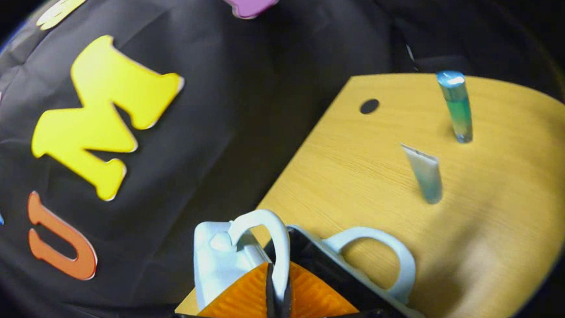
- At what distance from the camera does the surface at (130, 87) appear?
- Roughly 30.9 cm
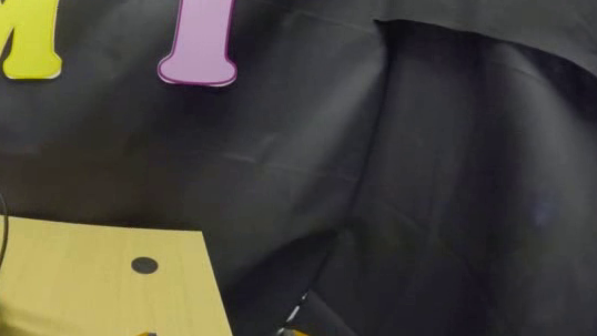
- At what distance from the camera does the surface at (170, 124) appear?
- Roughly 76.6 cm
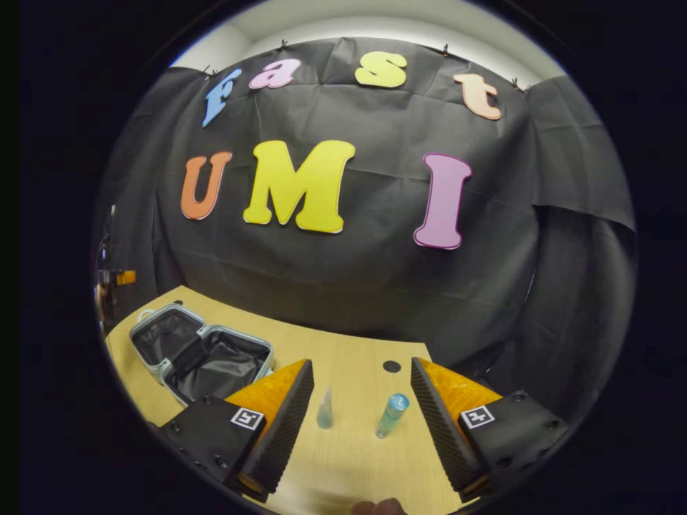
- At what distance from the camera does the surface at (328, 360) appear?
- Roughly 61.3 cm
